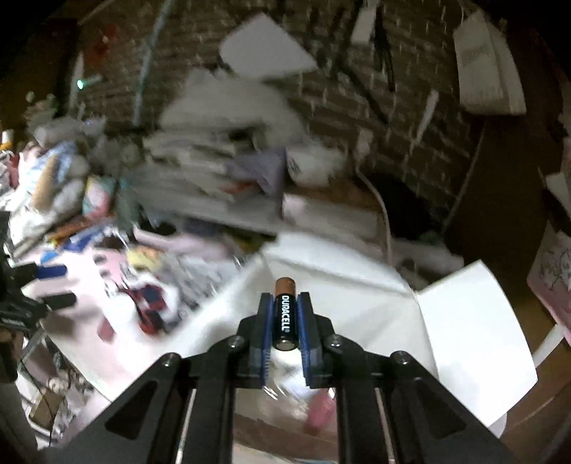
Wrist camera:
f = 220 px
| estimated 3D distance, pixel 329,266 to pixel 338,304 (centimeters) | 4.1 |
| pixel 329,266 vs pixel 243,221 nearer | pixel 329,266 |
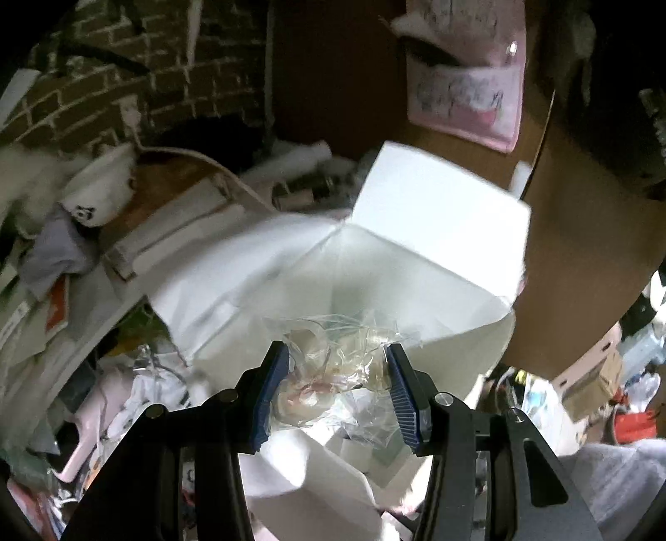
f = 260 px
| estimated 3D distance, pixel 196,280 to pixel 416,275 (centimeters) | 16.0 |
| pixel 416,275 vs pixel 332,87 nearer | pixel 416,275 |
